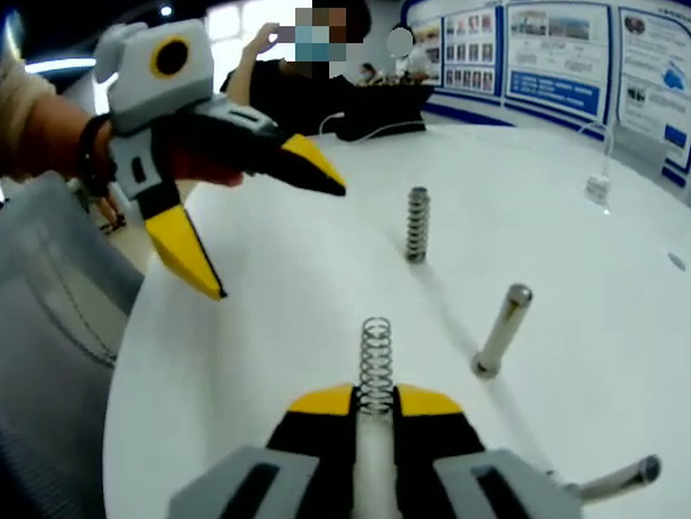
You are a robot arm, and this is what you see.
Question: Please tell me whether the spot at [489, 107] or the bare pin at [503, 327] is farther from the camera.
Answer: The spot at [489, 107], I'd say.

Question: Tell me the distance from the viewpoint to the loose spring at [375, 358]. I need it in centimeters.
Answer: Approximately 14.2 centimeters.

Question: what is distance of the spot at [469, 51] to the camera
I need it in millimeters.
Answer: 2241 millimeters.

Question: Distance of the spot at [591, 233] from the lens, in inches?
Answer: It's roughly 8.5 inches from the lens.

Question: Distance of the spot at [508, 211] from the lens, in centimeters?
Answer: The depth is 26.1 centimeters.

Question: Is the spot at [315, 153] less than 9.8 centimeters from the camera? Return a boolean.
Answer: False

